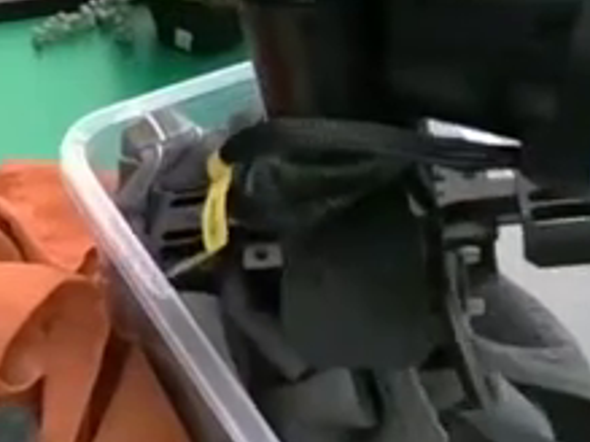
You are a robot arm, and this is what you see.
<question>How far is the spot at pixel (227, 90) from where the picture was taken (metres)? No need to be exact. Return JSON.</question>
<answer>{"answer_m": 0.42}</answer>
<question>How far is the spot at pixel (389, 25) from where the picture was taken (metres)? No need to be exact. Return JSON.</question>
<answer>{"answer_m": 0.26}</answer>
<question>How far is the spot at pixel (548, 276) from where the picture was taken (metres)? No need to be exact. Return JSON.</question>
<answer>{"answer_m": 0.39}</answer>
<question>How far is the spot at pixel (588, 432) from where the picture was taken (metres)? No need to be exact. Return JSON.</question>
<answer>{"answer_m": 0.33}</answer>
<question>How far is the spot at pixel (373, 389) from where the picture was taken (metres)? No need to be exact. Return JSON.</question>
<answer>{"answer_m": 0.32}</answer>
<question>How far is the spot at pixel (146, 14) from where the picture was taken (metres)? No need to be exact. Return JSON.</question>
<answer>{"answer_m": 0.67}</answer>
